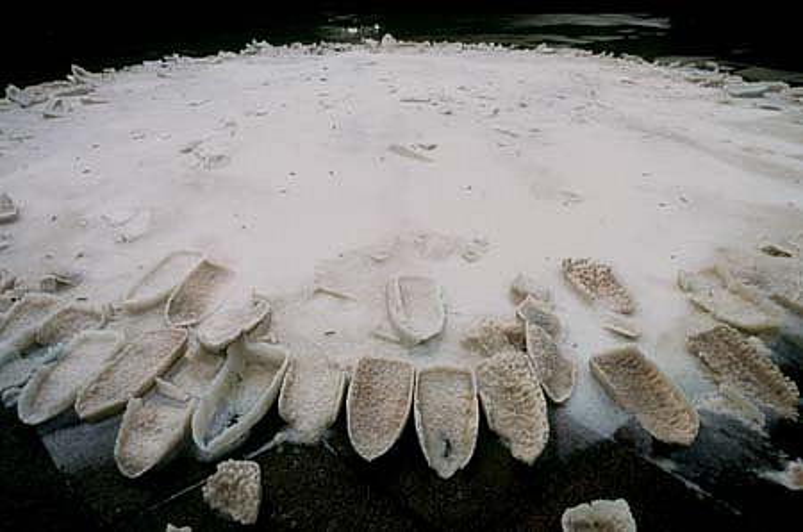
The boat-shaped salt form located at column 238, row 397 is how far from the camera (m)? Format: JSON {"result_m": 2.00}
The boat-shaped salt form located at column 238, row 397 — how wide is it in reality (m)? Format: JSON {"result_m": 0.15}
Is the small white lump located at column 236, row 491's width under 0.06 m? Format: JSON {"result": false}
